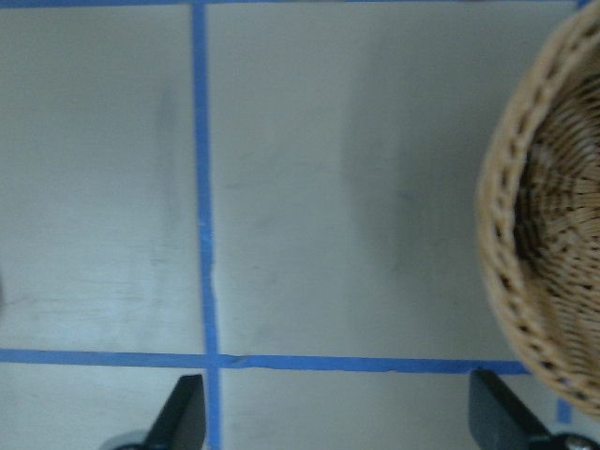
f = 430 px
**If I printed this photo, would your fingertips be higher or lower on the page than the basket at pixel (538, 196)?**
The fingertips are lower in the photo.

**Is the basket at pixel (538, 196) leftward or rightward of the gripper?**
I'd say right.

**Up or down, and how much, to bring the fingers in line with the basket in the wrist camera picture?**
That's 6.6 cm up, gripper frame.

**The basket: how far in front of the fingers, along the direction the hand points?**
Something like 10.5 cm.

